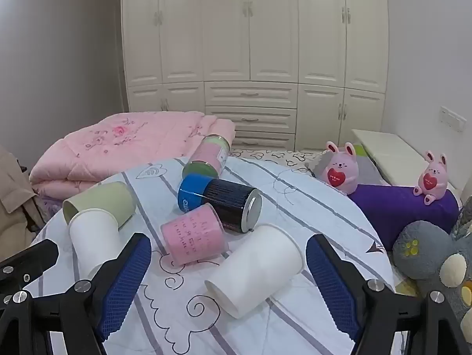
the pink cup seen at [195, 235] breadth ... 0.067 m
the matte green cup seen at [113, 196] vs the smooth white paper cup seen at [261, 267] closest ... the smooth white paper cup
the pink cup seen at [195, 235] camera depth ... 0.268 m
